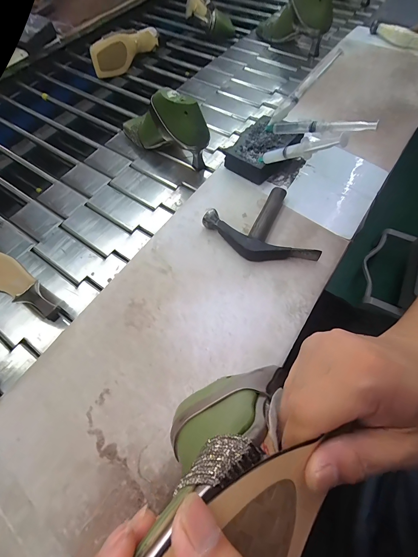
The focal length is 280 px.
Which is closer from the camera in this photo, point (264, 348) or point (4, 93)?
point (264, 348)

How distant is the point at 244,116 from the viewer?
2.133 ft

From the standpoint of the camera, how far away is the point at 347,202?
1.469ft

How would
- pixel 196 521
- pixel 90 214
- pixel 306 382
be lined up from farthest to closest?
pixel 90 214
pixel 306 382
pixel 196 521

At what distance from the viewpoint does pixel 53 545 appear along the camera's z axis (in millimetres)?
257

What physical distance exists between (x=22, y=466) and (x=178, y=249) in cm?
30.8

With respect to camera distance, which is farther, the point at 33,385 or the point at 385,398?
the point at 33,385

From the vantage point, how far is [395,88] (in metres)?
0.574

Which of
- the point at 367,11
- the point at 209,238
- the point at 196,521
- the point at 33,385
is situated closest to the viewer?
the point at 196,521

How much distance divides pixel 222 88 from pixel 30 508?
868 mm

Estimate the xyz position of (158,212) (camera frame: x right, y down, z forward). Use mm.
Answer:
(-95, -124, 522)

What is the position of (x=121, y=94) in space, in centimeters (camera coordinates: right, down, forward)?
(-23.2, -48.8, 73.7)

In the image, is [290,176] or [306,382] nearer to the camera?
[306,382]

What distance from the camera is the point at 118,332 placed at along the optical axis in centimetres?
35.6

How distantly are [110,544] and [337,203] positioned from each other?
1.553 feet

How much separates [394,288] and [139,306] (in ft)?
4.017

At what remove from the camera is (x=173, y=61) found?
0.813m

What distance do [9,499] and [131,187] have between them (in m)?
0.490

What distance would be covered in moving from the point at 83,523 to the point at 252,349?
23.9 cm

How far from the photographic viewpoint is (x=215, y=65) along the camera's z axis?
2.565 feet

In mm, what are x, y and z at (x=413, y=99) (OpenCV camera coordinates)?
(427, -374, 578)

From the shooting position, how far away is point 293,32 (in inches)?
29.96

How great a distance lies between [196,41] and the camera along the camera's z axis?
35.25 inches
